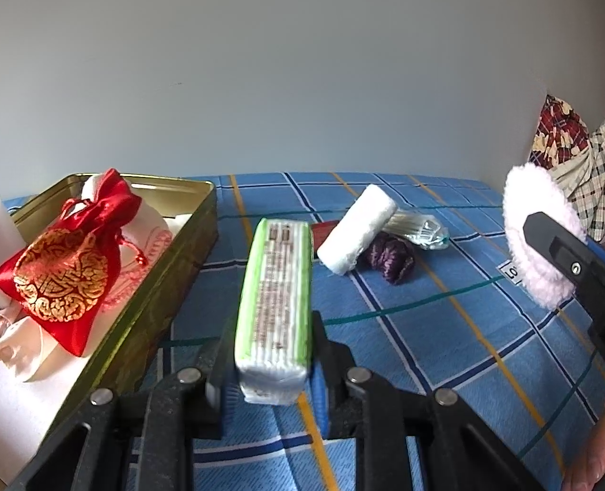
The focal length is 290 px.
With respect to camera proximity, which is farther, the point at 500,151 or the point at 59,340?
the point at 500,151

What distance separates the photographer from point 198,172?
378mm

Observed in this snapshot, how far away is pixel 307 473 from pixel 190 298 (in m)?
0.144

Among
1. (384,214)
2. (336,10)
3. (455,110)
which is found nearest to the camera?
(384,214)

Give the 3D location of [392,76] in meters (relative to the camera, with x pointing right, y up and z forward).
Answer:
(0.145, 0.261, 0.383)

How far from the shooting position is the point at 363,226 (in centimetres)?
22.6

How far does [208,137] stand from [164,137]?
61 mm

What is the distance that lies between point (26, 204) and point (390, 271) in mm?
350

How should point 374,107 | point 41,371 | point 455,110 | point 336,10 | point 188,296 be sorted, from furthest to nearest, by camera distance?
point 455,110
point 374,107
point 336,10
point 188,296
point 41,371

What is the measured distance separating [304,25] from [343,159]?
8.52 inches

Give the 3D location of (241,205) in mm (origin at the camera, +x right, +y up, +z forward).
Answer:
(-69, 46, 324)

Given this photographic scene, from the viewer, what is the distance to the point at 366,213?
22.5 cm

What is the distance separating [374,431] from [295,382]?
37 millimetres

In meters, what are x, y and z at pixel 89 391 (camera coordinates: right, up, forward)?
(-0.089, -0.063, 0.087)

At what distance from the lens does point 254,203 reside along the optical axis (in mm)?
332

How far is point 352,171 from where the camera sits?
0.461 meters

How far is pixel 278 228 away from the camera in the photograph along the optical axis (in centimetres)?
11.9

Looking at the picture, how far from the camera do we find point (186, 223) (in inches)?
7.36

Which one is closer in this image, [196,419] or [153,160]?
[196,419]

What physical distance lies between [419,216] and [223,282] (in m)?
0.191

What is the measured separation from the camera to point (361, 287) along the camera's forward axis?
0.236 meters

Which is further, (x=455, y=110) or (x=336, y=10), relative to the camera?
(x=455, y=110)

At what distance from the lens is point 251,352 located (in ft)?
0.274
